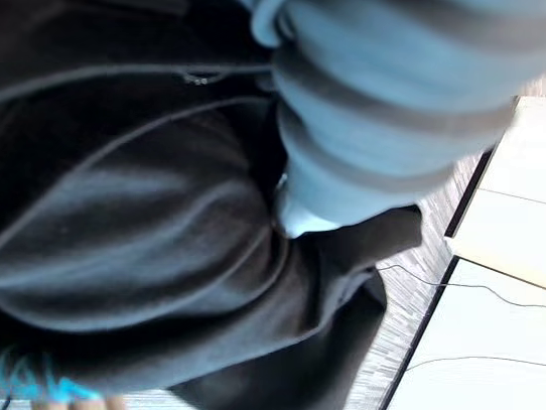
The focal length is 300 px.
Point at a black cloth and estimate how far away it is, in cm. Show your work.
Location: (100, 250)
Opposite edges: (144, 388), (178, 17)
Size in pixels = √((178 − 144)² + (388 − 17)²) = 373 px
True size ≈ 10.9 cm
Depth = focal length × true size ÷ size in pixels = 300 × 10.9 ÷ 373 = 8.8 cm
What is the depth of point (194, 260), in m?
0.089
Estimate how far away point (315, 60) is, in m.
0.069
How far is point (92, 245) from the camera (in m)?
0.080
